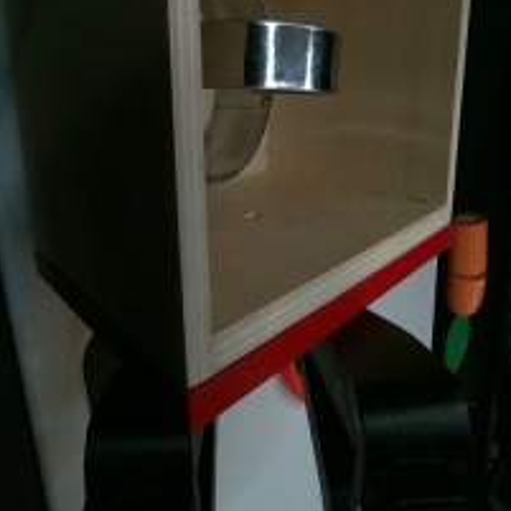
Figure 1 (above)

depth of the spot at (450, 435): 7.3 cm
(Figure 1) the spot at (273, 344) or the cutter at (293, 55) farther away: The cutter at (293, 55)
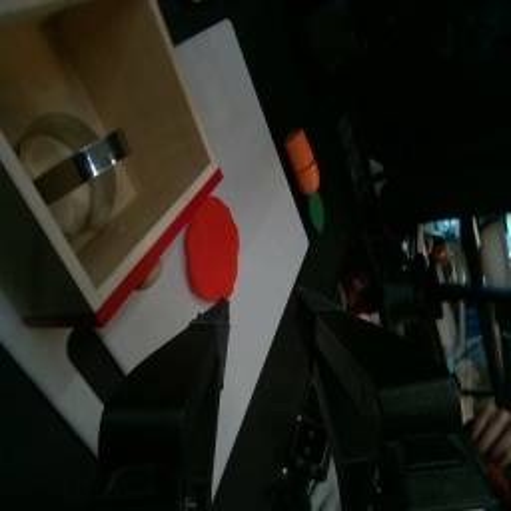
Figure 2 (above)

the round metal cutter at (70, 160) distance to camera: 16.2 cm
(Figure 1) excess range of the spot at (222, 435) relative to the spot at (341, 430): 9.8 cm
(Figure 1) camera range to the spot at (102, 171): 7.4 cm
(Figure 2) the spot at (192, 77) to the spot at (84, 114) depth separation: 9.1 cm
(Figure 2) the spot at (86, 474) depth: 20.4 cm
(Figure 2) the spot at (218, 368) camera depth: 11.9 cm
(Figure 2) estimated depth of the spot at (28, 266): 14.7 cm
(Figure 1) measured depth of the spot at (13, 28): 9.5 cm
